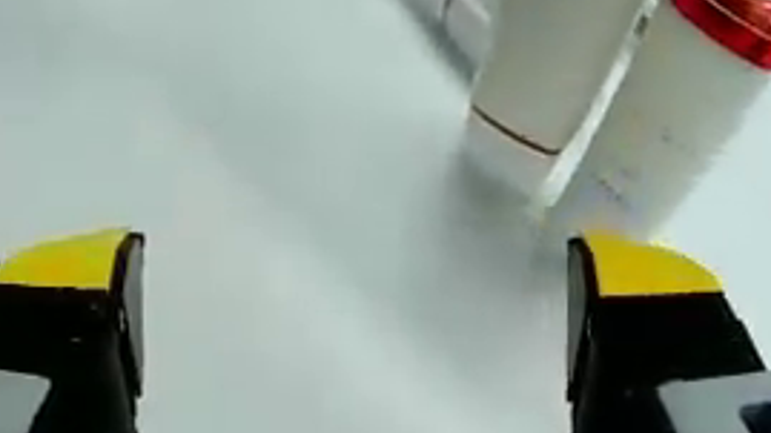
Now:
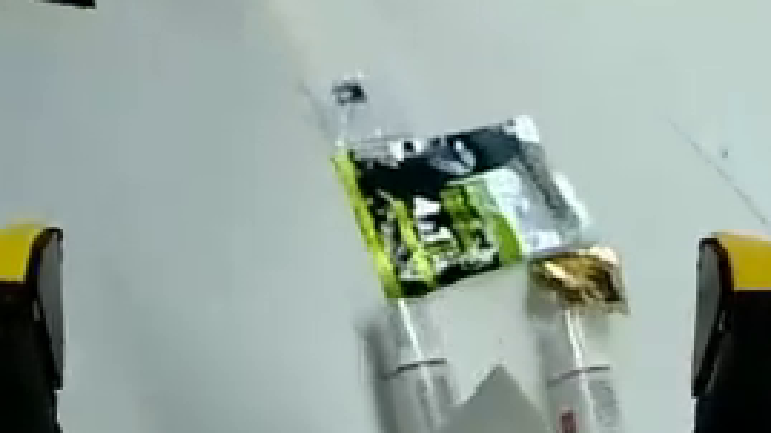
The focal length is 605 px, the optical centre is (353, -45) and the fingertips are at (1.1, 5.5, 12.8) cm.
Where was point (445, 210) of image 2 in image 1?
out of view
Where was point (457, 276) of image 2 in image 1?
out of view
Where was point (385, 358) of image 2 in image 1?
[427, 8]
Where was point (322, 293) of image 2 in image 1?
out of view
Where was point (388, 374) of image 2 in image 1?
[435, 17]
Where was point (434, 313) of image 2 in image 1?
out of view
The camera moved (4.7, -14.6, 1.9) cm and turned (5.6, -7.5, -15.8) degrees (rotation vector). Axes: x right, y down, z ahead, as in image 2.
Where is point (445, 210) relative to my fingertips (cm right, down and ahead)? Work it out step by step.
Same point in image 1: out of view, so can't triangulate
Depth ≈ 36.8 cm
Right of the camera ≈ 6.1 cm
Down from the camera ≈ 16.7 cm
From the fingertips = (right, down, depth) − fingertips = (6.1, 16.7, 36.8) − (1.1, 5.5, 12.8) = (5.0, 11.2, 24.0) cm
Would the fingertips close on that exact spot? no
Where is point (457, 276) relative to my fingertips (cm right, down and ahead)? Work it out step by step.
Same point in image 1: out of view, so can't triangulate
Depth ≈ 32.6 cm
Right of the camera ≈ 6.3 cm
Down from the camera ≈ 19.5 cm
From the fingertips = (right, down, depth) − fingertips = (6.3, 19.5, 32.6) − (1.1, 5.5, 12.8) = (5.2, 14.0, 19.8) cm
Would the fingertips close on that exact spot? no
